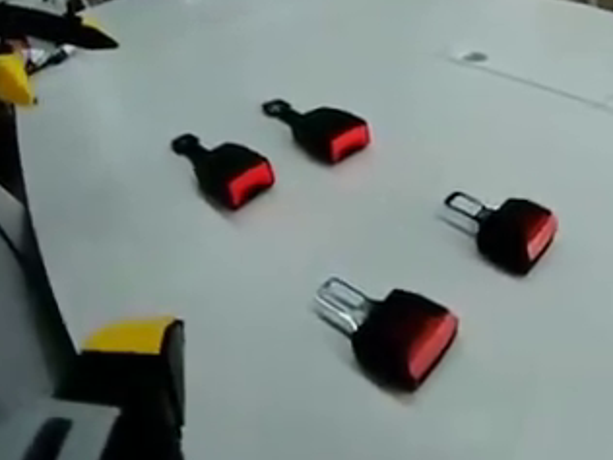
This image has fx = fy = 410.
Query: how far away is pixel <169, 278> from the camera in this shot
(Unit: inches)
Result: 11.8 in
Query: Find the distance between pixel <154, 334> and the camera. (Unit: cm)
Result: 10.4 cm
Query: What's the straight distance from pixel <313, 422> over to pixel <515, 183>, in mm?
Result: 255 mm
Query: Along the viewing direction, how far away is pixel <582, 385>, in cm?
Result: 18.8 cm
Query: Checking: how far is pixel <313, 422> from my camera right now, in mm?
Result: 211 mm
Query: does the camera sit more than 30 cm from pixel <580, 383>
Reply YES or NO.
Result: NO
